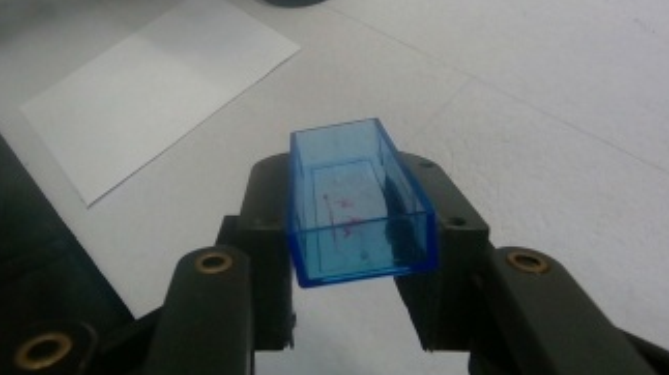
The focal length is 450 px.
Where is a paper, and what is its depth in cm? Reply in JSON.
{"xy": [133, 100], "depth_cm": 26.8}
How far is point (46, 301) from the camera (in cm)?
20.9
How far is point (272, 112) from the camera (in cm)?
24.6
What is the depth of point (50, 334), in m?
0.058
